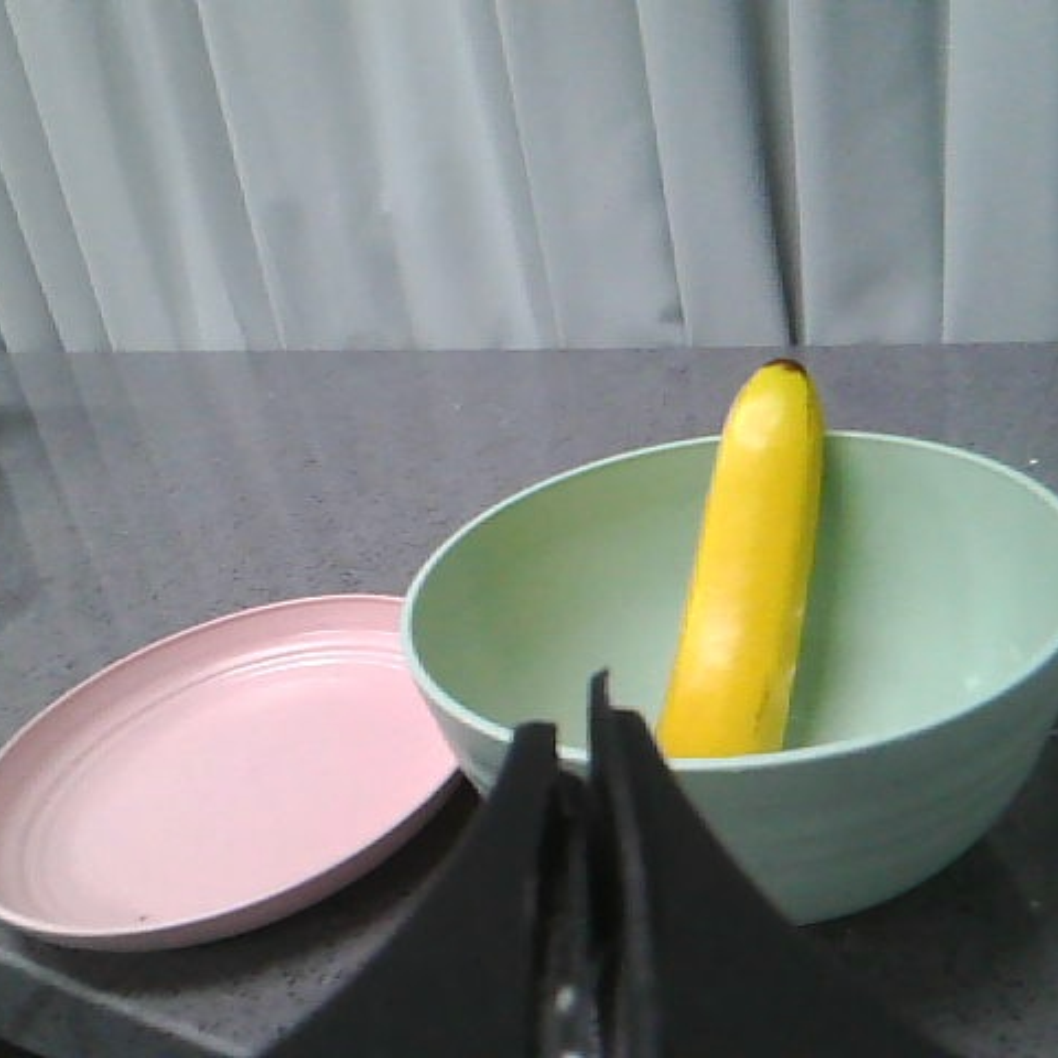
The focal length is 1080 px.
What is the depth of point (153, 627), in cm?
57.6
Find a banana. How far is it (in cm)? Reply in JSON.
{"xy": [743, 574], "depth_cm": 36.6}
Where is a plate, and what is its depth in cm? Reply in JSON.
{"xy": [195, 774], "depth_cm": 43.6}
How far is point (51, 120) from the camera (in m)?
1.103
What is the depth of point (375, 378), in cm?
93.4
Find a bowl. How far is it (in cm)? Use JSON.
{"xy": [920, 728], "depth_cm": 24.0}
